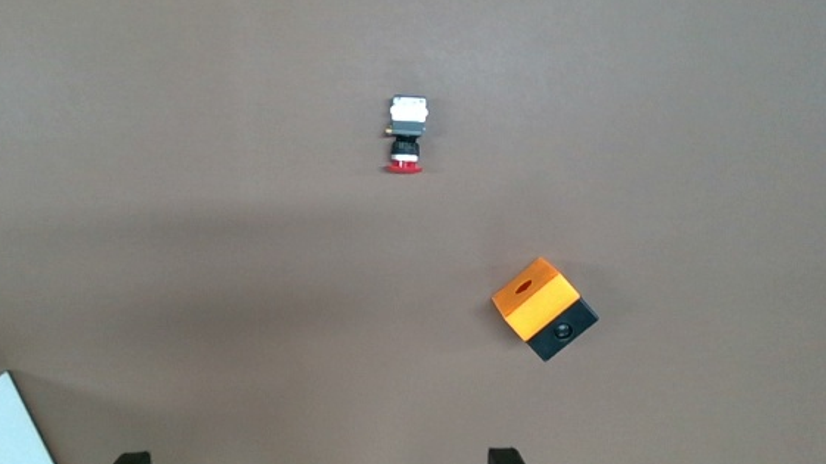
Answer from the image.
Prompt: tcp to the orange block at <544, 307> along the approach axis, how far
Report lengths in millimeters.
Response: 398

Prompt: The orange block at <544, 307> sits on which side of the fingers, left or right?
Response: right

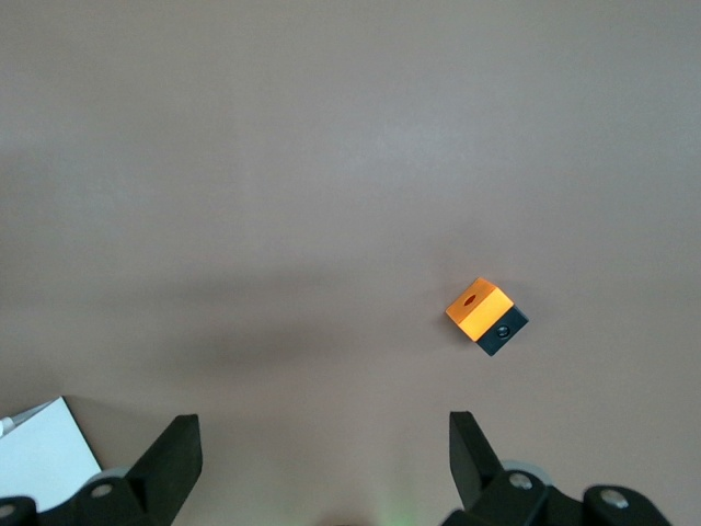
Prompt: tcp to the orange block at <484, 316> along the approach axis, how far
Report lengths in millimeters.
Response: 380

Prompt: The orange block at <484, 316> sits on which side of the fingers, left or right?
Response: right

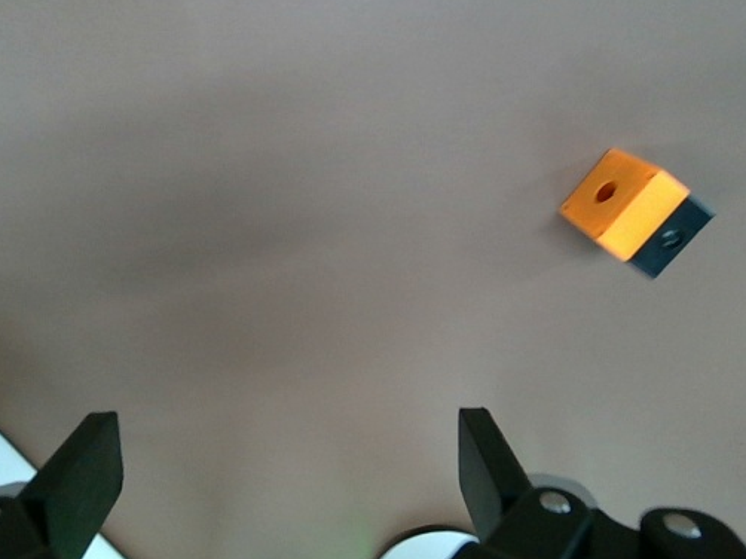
Prompt: tcp to the orange block at <620, 202> along the approach axis, how far
Report lengths in millimeters.
Response: 293

Prompt: The orange block at <620, 202> sits on which side of the fingers, left or right?
Response: right

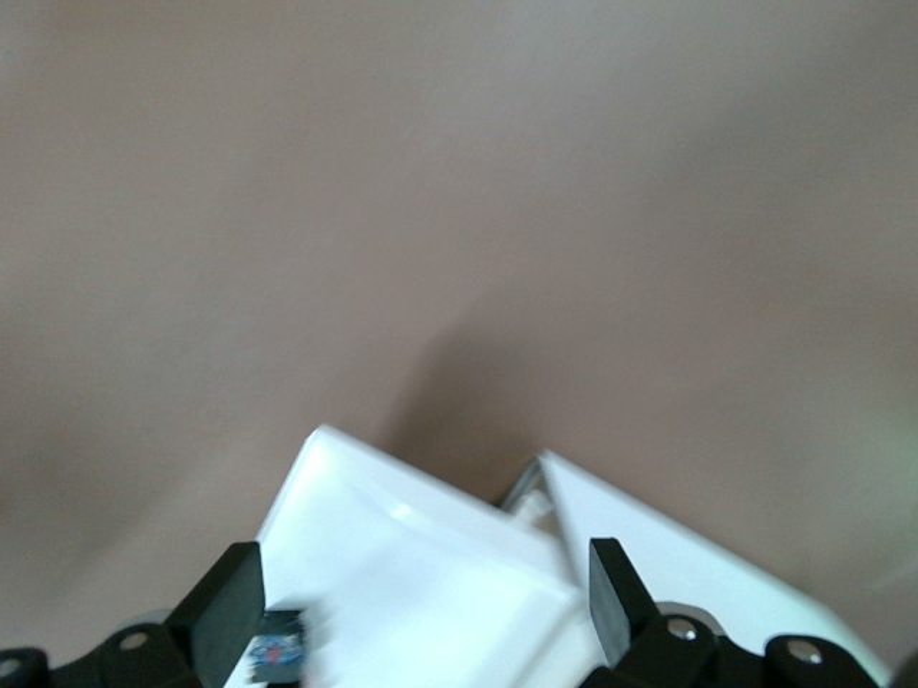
Prompt: tcp to the drawer at <416, 574> along the approach axis, how far
Report lengths in millimeters.
Response: 221

Prompt: The drawer at <416, 574> sits on which side of the fingers, left or right?
Response: left

